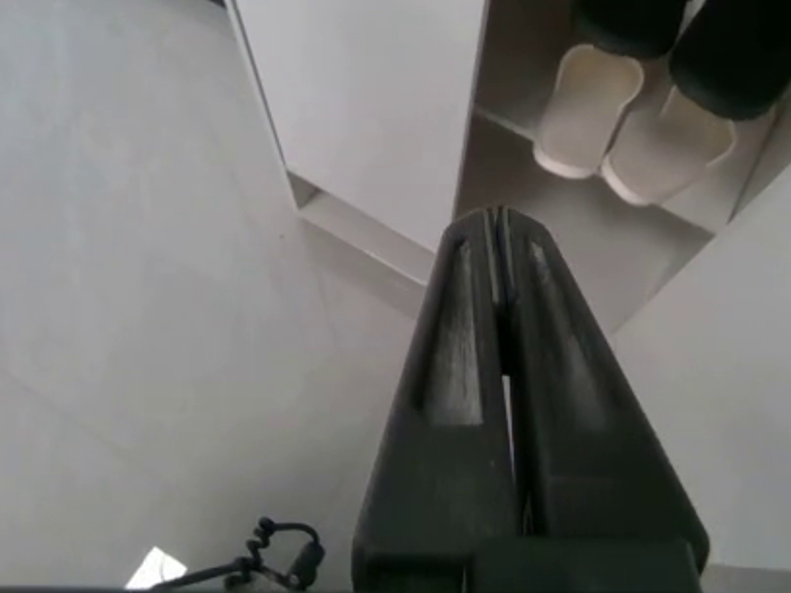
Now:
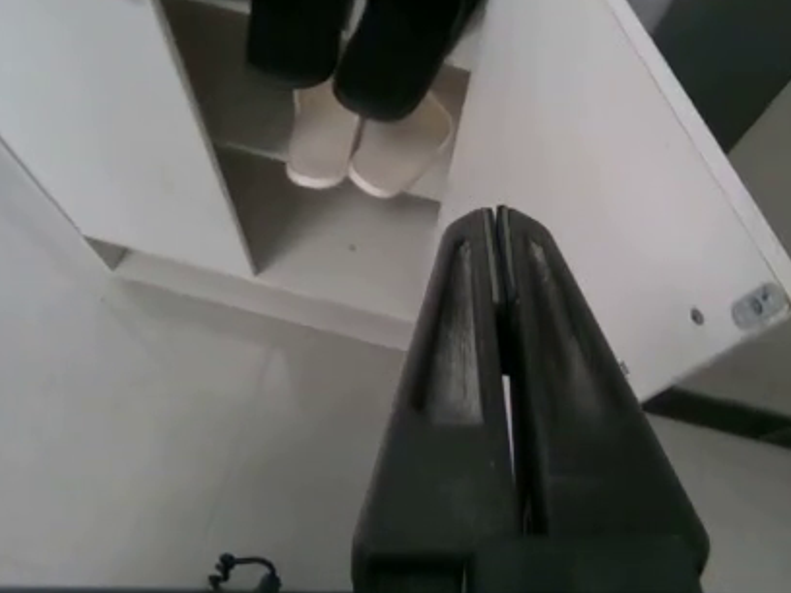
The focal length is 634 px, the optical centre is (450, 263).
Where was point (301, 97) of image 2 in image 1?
[565, 76]
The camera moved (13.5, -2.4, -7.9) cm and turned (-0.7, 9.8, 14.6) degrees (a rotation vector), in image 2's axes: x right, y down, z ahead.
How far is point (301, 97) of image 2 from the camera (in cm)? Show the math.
In image 1: (565, 76)
Lens distortion: small
With the camera's turn undone = (565, 76) rotated by (0.7, -9.8, -14.6) degrees = (405, 60)
Parallax in x = 405 - 301 = 104 px
Pixels from centre = 405 - 450 = -45 px
Depth = (focal length * move right - pixels from centre * move ahead) / parallax = (634 * 13.5 - (-45) * (-7.9)) / 104 = (8559 - 355.5) / 104 = 8203.5 / 104 = 78.9 cm
